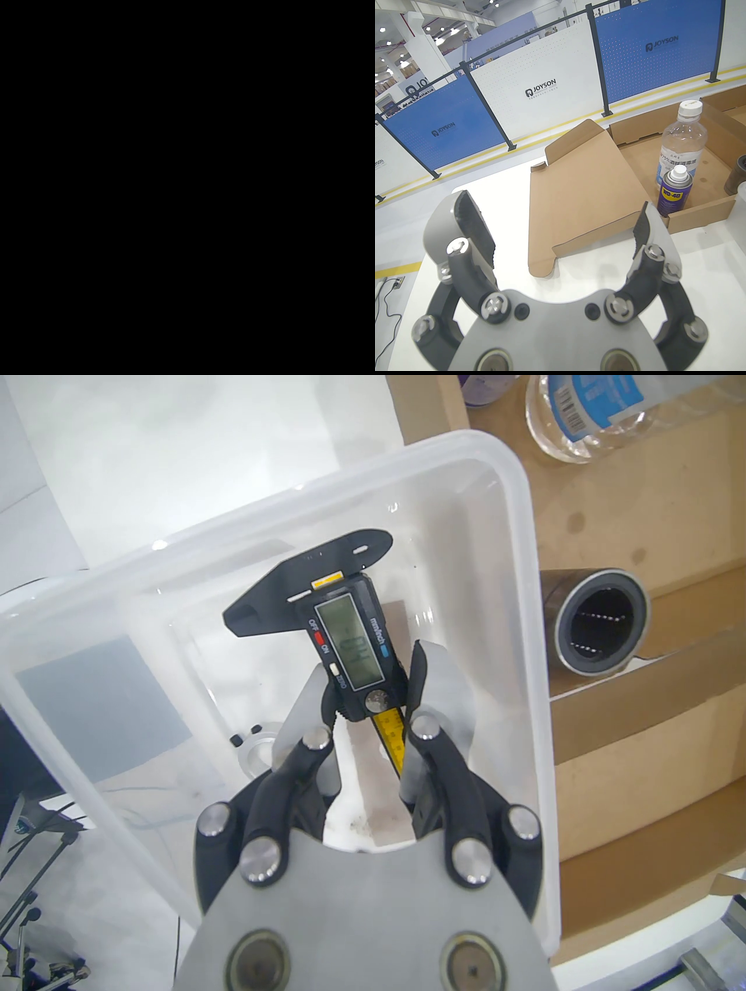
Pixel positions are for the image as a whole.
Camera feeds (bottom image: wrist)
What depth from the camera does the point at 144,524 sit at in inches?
6.17

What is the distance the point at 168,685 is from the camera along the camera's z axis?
0.627 ft

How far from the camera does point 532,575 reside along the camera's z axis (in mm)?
91

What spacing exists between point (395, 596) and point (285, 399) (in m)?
0.12

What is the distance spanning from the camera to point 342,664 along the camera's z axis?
112mm

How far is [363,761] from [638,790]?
281mm

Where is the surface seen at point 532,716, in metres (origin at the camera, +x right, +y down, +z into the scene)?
(0.065, 0.018, 0.110)

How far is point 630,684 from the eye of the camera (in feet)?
0.65

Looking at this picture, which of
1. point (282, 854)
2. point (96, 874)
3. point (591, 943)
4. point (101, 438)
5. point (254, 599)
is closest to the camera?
point (282, 854)

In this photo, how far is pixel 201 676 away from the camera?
0.19 metres

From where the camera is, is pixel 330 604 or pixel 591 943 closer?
pixel 330 604

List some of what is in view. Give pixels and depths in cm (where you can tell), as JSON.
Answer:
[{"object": "dark cylindrical bearing", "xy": [600, 623], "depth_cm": 13.9}, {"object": "clear plastic bin", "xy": [525, 549]}, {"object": "small metal ring", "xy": [257, 756]}, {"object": "black digital caliper", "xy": [349, 649], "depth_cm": 11.0}]

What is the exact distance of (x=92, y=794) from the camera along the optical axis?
10.8 cm

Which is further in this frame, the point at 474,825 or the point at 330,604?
the point at 330,604

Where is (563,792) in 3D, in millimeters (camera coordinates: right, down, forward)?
(178, 111, 251)

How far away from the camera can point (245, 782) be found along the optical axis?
0.22m

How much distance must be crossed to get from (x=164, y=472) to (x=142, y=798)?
179 millimetres
